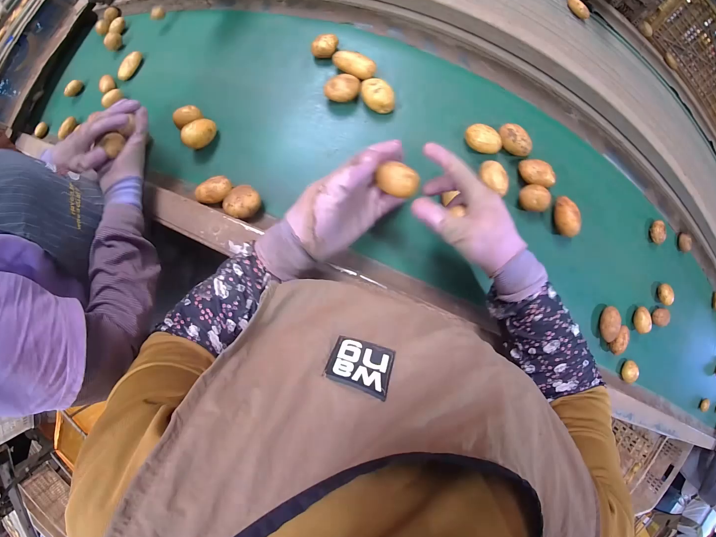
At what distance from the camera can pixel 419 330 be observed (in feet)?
0.776

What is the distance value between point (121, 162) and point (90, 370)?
26.2cm

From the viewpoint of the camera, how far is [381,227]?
402 mm

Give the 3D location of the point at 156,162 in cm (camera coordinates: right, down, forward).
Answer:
(-33.4, -18.2, 41.2)

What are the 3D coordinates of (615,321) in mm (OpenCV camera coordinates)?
(436, 84, 373)

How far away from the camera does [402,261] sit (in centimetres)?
41.2

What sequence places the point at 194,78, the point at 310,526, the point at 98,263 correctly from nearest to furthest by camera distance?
1. the point at 310,526
2. the point at 98,263
3. the point at 194,78

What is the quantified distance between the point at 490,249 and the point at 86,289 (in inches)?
17.28

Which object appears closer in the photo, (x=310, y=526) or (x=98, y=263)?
(x=310, y=526)

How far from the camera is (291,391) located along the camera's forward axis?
153 mm

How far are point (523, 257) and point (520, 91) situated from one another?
1.071 ft

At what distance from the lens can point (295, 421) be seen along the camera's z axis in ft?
0.456

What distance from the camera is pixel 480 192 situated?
0.904 ft

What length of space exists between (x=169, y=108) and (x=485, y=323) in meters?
0.598

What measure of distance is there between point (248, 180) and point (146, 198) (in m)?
0.161

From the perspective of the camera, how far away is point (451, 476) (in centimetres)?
13.2

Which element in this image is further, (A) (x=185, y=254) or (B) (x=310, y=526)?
(A) (x=185, y=254)

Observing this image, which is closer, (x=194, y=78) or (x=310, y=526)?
(x=310, y=526)

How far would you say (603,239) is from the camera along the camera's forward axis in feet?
1.324

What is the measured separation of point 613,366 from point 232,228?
0.689m

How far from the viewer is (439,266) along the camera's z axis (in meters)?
0.413

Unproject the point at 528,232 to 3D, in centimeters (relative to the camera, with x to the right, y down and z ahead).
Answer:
(26.1, -5.6, 41.3)

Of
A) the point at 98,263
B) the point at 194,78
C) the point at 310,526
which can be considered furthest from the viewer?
the point at 194,78
